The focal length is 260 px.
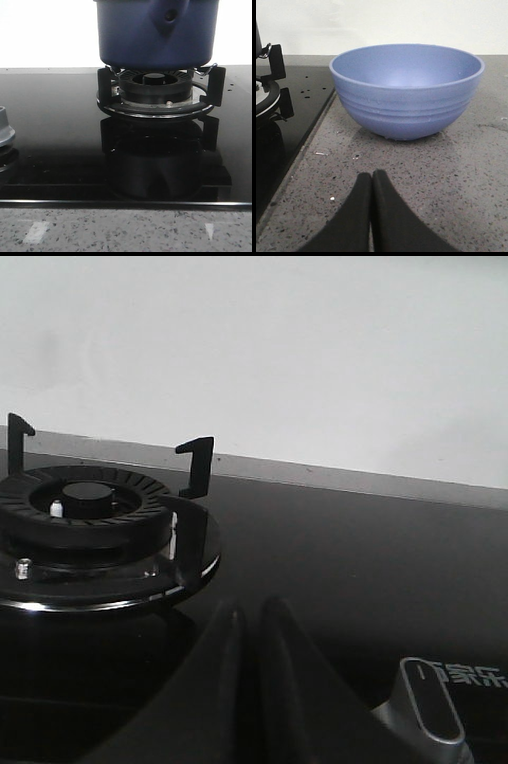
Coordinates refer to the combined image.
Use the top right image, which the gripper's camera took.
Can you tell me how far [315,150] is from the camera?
0.253 metres

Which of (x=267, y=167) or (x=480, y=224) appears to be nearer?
(x=480, y=224)

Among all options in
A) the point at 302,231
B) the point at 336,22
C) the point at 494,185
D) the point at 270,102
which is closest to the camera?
the point at 302,231

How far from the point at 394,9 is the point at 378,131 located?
377 mm

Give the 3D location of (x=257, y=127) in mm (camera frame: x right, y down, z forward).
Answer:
(-136, 1, 280)

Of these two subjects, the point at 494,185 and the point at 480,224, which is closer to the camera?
the point at 480,224

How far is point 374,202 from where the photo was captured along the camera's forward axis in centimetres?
8.9

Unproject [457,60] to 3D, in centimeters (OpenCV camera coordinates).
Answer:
(8.6, -7.5, 29.6)

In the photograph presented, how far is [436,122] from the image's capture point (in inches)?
8.43

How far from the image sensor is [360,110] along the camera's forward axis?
0.222 metres

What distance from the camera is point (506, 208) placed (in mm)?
190

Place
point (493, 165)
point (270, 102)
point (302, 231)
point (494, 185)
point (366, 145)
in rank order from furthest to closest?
point (270, 102)
point (366, 145)
point (493, 165)
point (494, 185)
point (302, 231)

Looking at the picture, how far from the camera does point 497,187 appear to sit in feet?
0.683

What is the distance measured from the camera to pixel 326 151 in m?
0.252

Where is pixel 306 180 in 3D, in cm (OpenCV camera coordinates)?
(-6.4, 4.6, 21.5)

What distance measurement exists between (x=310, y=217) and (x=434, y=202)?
0.091m

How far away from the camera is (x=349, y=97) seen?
0.727ft

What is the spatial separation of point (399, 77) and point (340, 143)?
4.76 inches

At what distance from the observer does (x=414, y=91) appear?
188mm

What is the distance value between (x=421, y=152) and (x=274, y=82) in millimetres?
246

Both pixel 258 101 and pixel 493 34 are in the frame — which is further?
pixel 493 34

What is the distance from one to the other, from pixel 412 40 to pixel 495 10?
0.578 feet

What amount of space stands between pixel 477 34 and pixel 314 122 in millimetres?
431
